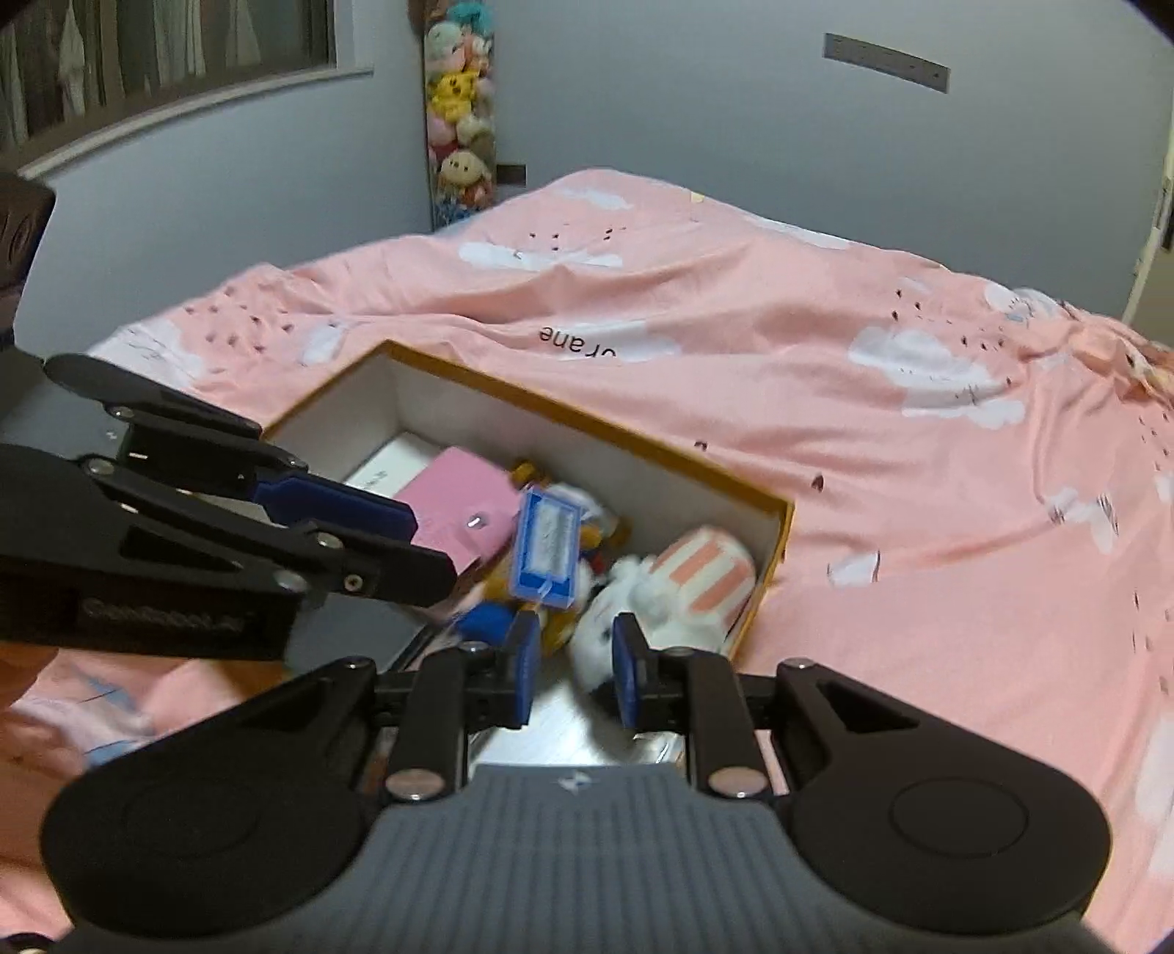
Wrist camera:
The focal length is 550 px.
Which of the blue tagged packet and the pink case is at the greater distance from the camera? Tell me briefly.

The pink case, by depth.

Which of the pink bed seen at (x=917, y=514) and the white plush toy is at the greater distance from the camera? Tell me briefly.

The pink bed, by depth.

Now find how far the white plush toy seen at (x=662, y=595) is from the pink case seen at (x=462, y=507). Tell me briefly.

roughly 13.7 cm

